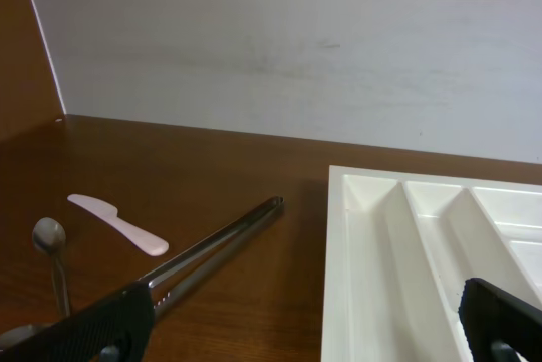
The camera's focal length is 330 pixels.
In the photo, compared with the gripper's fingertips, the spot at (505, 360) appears lower.
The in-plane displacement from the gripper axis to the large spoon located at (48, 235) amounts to 0.263 metres left and 0.120 metres down.
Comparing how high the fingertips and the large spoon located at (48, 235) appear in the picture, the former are lower.
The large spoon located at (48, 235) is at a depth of 0.325 metres.
